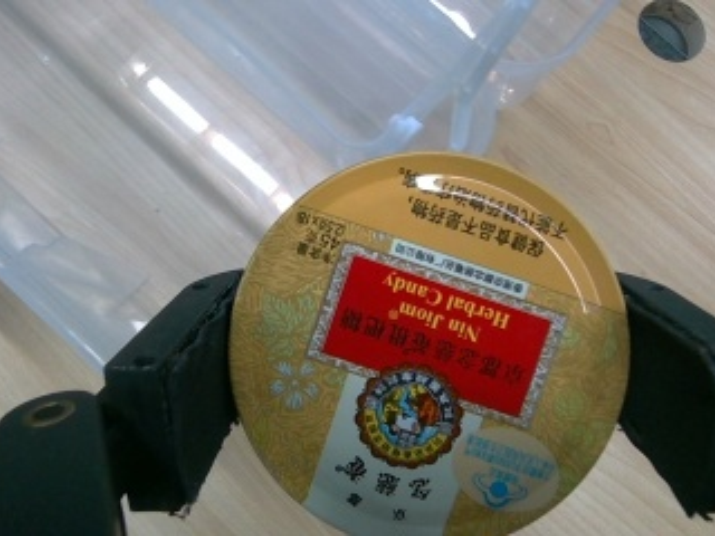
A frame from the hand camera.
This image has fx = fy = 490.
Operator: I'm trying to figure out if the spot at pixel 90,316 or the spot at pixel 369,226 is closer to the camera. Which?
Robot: the spot at pixel 369,226
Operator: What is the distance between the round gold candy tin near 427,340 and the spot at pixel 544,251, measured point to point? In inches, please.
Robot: 0.9 inches
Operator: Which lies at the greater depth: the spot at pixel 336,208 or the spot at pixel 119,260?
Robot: the spot at pixel 119,260
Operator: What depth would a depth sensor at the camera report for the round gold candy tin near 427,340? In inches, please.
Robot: 3.1 inches
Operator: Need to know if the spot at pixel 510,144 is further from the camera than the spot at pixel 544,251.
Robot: yes
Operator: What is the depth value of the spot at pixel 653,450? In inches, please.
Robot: 3.0 inches
